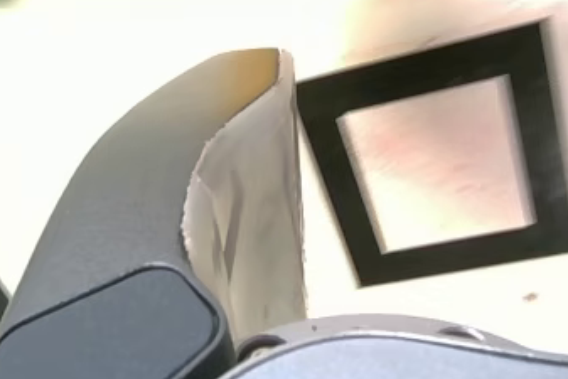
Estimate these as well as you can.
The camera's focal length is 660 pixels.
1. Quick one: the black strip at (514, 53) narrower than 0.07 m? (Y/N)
N
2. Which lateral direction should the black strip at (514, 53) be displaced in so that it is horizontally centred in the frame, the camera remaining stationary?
Left
